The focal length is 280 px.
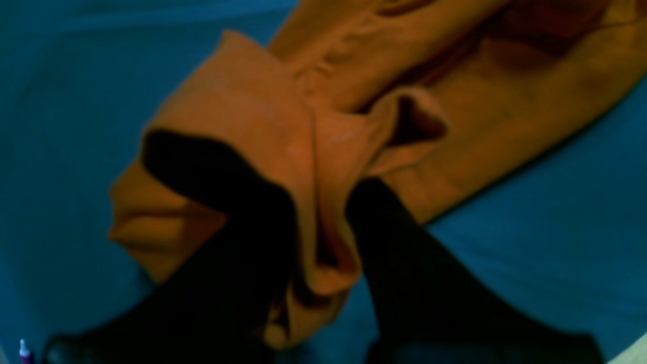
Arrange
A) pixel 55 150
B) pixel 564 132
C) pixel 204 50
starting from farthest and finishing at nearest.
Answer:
pixel 55 150 > pixel 204 50 > pixel 564 132

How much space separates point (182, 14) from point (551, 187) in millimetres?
240

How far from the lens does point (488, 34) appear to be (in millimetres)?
125

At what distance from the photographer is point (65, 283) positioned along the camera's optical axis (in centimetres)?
23.8

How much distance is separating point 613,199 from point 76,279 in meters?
0.38

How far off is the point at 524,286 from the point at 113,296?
0.29 meters

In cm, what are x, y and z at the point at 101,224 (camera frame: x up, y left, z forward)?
(-3.2, 18.2, 21.8)

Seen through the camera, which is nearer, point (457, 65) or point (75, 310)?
point (457, 65)

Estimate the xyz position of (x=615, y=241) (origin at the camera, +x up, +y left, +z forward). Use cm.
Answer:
(-2.8, -13.9, 13.0)

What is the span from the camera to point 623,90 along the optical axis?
11.5 cm

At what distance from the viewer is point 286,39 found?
14.0cm

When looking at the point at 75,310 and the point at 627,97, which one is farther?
the point at 75,310

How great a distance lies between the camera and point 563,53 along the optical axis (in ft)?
0.39

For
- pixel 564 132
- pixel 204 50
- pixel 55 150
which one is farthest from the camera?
pixel 55 150

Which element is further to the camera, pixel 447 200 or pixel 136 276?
pixel 136 276

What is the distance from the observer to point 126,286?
21.9 cm

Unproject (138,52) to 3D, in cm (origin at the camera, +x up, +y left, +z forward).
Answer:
(9.3, 13.4, 19.1)

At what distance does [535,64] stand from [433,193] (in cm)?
7.2

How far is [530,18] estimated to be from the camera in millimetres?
118

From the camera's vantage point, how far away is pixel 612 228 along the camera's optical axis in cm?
13.0

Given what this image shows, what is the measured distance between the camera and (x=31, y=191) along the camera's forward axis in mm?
236

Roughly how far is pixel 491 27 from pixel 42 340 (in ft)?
1.44

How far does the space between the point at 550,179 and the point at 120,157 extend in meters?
0.28
